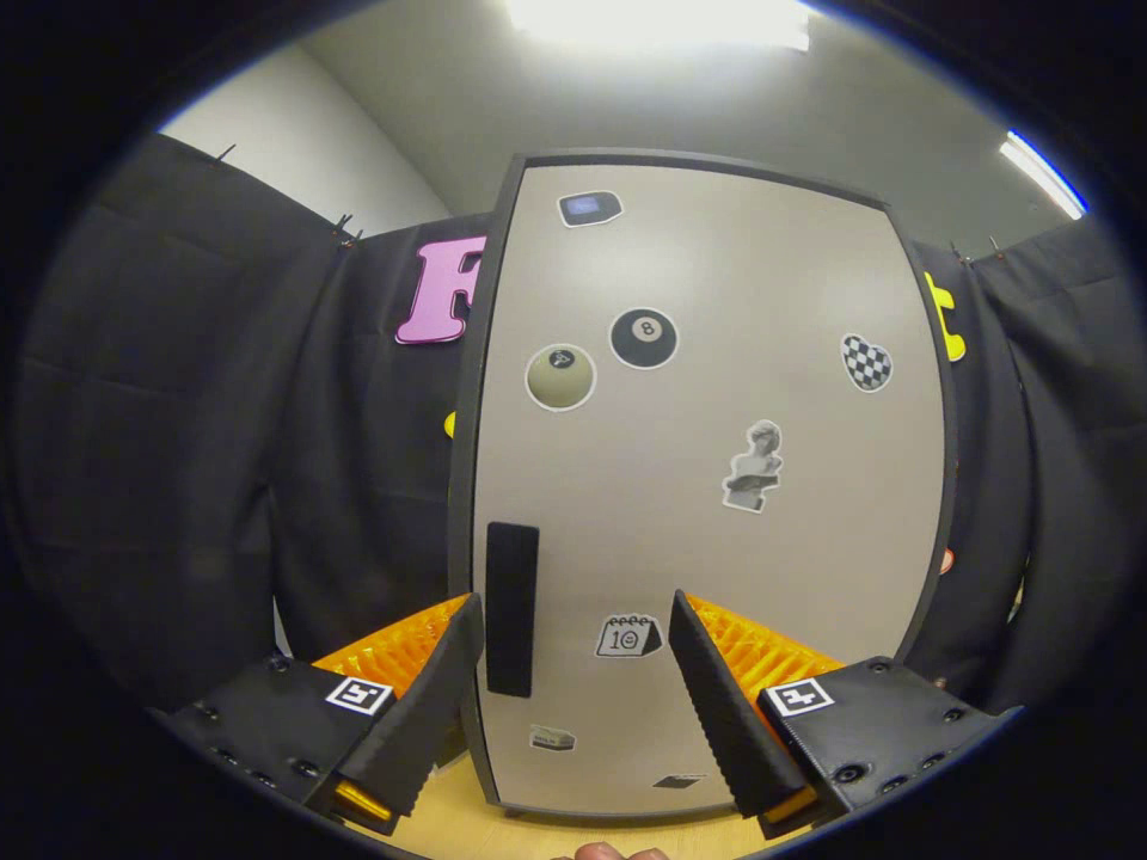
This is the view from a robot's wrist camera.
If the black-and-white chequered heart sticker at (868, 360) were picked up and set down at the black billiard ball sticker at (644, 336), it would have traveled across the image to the left.
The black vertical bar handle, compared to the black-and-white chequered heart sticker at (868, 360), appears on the left side in the image.
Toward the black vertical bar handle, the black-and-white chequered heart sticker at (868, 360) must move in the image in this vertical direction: down.
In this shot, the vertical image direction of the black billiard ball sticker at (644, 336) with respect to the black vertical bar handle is up.
